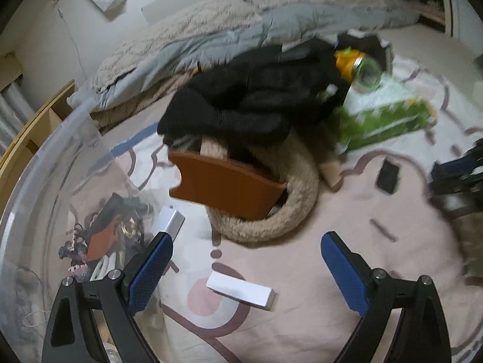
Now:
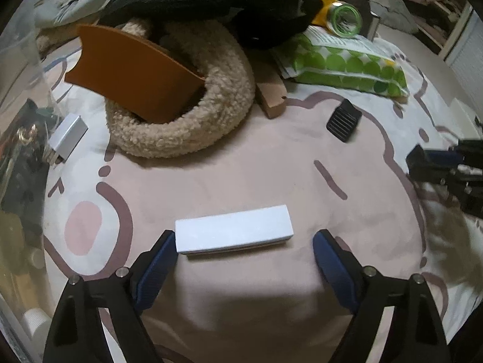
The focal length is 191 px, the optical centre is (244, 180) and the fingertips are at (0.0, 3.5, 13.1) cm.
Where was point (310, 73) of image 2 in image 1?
[355, 140]
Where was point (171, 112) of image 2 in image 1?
[267, 212]
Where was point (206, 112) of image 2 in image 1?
[292, 209]
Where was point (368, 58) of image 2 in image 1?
[394, 106]
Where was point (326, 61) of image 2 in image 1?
[364, 124]
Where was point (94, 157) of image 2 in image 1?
[202, 243]
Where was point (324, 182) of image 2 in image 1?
[380, 233]
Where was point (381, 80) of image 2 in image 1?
[409, 119]
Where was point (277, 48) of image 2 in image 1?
[324, 122]
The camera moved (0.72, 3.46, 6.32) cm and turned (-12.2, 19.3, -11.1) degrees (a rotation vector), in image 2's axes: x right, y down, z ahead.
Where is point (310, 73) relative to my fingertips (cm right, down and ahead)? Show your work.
Match in image 1: (355, 140)
Lens distortion: too large to triangulate
Depth by eye ≈ 16.7 cm
Right of the camera ≈ 6.8 cm
Down from the camera ≈ -11.1 cm
Offset = (right, down, depth) - fingertips = (6.8, -11.1, 16.7) - (0.0, 3.5, 13.1) = (6.8, -14.6, 3.6) cm
If I closed now, would that point be between the fingertips? no
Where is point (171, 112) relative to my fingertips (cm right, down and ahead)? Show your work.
Match in image 1: (267, 212)
Lens distortion: too large to triangulate
Depth by eye ≈ 11.4 cm
Right of the camera ≈ -4.9 cm
Down from the camera ≈ -4.5 cm
Offset = (right, down, depth) - fingertips = (-4.9, -4.5, 11.4) - (0.0, 3.5, 13.1) = (-4.9, -8.0, -1.7) cm
If I closed now, would that point be between the fingertips? no
